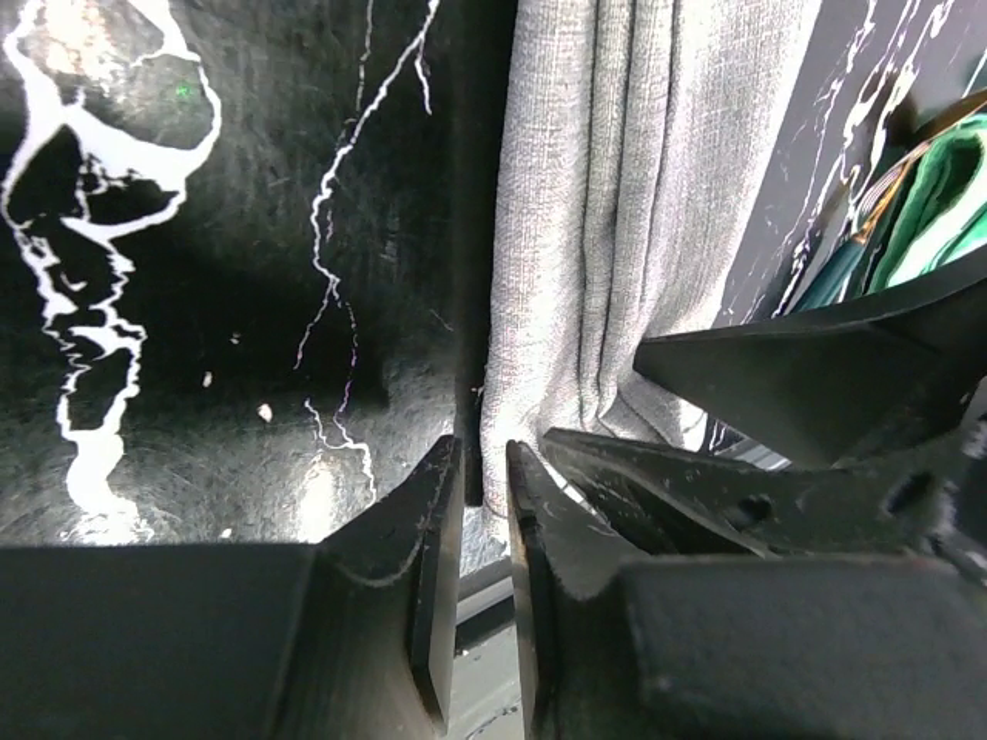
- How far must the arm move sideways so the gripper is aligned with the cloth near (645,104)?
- 3.5 centimeters to the right
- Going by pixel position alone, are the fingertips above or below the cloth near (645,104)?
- below
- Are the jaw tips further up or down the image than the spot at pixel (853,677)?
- up
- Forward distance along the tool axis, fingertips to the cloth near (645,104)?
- 4.9 centimeters
